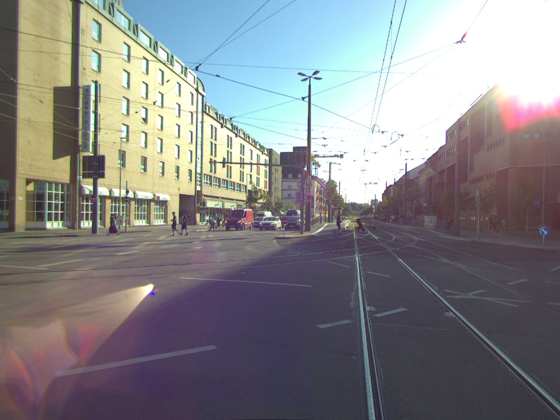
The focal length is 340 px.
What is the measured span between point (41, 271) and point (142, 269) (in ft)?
7.70

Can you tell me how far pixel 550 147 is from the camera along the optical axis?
46.0m

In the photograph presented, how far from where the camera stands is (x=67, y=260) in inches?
400

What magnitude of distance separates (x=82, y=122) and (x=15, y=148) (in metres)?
6.51

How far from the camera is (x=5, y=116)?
82.0 ft

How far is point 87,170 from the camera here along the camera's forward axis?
103 feet

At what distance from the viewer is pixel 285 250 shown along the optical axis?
45.1ft

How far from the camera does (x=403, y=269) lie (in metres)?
9.60

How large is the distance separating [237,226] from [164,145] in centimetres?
1602

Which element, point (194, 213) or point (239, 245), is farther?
point (194, 213)

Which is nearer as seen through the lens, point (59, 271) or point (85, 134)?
point (59, 271)

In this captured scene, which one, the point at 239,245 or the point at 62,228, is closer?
the point at 239,245

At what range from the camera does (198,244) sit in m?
16.0

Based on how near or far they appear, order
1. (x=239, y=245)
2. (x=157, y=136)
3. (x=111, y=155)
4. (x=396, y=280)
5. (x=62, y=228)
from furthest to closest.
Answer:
(x=157, y=136) → (x=111, y=155) → (x=62, y=228) → (x=239, y=245) → (x=396, y=280)

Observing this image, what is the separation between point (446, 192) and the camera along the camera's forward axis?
68333 millimetres

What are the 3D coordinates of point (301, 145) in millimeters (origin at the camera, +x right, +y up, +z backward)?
(1762, 5088, -28152)

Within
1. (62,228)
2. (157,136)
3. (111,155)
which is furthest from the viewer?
(157,136)

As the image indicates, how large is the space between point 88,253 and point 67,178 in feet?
71.0

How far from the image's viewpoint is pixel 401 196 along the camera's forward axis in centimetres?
5754

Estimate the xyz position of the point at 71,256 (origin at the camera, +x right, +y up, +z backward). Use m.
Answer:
(-6.76, -1.45, -11.01)

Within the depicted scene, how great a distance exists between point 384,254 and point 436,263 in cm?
230

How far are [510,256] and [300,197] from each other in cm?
1642

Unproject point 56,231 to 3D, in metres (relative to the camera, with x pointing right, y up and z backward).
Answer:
(-16.66, -1.55, -25.36)
